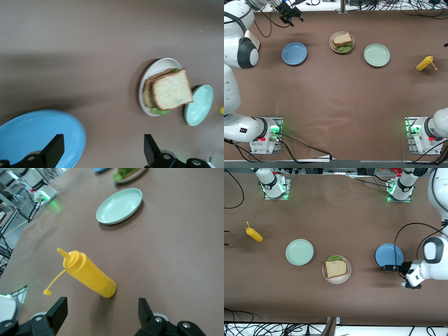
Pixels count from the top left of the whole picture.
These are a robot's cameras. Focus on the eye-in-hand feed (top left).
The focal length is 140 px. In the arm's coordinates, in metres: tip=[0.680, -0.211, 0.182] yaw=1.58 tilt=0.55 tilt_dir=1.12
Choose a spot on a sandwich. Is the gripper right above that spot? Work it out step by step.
Sandwich: pixel (171, 89)
Spot straight below the gripper: (70, 90)
Error right in the picture: about 0.291 m
Error up in the picture: about -0.035 m
Picture right, in the arm's axes = (cos(yaw), sin(yaw)) = (cos(1.58), sin(1.58)) = (-0.009, 1.000)
Picture up, in the arm's axes = (-sin(yaw), cos(yaw)) = (-1.000, -0.009)
Move = error right * picture right + error up * picture up = 0.291 * (-0.009, 1.000) + (-0.035) * (-1.000, -0.009) = (0.032, 0.291) m
New position = tip + move = (0.680, -0.211) + (0.032, 0.291) = (0.712, 0.080) m
Distance to move = sqrt(0.032^2 + 0.291^2) = 0.293 m
Lined up (within 0.02 m)? 0.293 >= 0.02, so no
